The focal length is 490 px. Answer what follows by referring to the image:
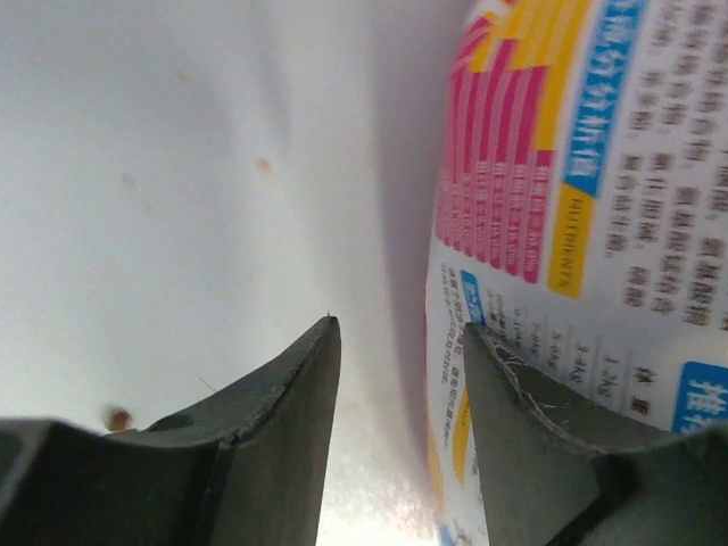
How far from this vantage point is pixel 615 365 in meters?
0.10

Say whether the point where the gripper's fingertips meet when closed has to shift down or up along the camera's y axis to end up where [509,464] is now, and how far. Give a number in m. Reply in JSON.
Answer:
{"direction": "down", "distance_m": 0.018}

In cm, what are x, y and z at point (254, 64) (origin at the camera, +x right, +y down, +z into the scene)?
(-3.6, -7.0, 16.6)

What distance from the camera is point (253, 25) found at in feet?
0.53

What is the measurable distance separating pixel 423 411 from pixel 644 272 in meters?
0.15

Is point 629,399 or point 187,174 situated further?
point 187,174

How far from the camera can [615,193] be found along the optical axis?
0.10 m

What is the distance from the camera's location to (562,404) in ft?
0.27

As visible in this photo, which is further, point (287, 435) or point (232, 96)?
point (232, 96)

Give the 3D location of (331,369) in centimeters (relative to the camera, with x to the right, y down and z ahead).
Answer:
(-0.9, 2.6, 13.5)

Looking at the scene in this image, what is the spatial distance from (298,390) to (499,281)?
2.41 inches

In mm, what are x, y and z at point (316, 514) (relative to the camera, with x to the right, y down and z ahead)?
(-11, 57, 116)

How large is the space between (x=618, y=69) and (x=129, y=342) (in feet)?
0.57

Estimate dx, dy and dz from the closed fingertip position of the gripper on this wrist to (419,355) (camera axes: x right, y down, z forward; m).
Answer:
(0.014, 0.019, 0.072)

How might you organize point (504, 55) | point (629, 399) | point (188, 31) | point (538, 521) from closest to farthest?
point (538, 521) < point (629, 399) < point (504, 55) < point (188, 31)

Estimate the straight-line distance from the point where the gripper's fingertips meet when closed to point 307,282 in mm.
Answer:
58

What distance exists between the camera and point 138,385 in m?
0.19

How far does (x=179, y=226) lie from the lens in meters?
0.17

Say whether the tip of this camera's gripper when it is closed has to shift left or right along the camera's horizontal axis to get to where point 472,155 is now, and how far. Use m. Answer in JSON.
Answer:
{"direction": "right", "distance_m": 0.019}

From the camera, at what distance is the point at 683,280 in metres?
0.09

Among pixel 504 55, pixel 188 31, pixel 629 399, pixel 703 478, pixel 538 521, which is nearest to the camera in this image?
pixel 703 478

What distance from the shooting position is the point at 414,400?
0.23 metres

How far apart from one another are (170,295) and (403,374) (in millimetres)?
103

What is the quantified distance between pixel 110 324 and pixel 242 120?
0.09 meters

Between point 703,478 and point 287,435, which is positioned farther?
point 287,435

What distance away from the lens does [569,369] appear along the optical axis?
111 millimetres

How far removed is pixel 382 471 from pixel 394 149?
15.1 cm
